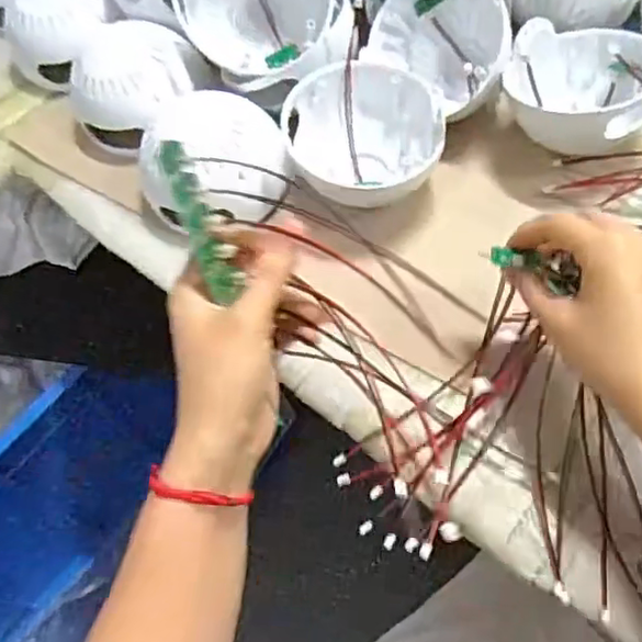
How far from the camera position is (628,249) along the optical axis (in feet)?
1.12

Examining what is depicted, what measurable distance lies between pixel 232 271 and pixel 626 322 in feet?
0.69

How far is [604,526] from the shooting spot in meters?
0.37

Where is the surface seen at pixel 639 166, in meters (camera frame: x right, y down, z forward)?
(0.235, -0.114, 0.491)

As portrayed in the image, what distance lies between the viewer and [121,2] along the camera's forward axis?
0.61 metres

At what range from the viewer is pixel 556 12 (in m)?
0.54

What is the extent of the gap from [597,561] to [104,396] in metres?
0.62

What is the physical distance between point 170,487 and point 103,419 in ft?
1.66

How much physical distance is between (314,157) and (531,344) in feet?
0.75

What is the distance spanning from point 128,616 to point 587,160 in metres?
0.44

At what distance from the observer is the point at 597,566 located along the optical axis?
0.37 metres

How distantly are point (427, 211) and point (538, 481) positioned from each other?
23.2 cm

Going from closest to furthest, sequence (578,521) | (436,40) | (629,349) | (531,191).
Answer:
(629,349) → (578,521) → (531,191) → (436,40)

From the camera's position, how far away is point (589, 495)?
15.06 inches

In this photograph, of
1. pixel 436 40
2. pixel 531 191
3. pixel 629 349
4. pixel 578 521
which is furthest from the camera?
pixel 436 40

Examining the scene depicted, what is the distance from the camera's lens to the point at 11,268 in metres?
0.81

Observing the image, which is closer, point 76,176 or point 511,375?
point 511,375

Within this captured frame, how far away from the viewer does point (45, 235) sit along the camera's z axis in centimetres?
81.9

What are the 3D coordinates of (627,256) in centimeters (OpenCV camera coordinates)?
(15.7, -3.3, 33.9)

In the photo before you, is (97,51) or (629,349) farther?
(97,51)

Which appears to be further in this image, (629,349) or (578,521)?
(578,521)

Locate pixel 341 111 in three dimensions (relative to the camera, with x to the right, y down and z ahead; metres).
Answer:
(0.019, -0.159, 0.544)

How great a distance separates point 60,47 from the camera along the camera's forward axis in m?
0.64
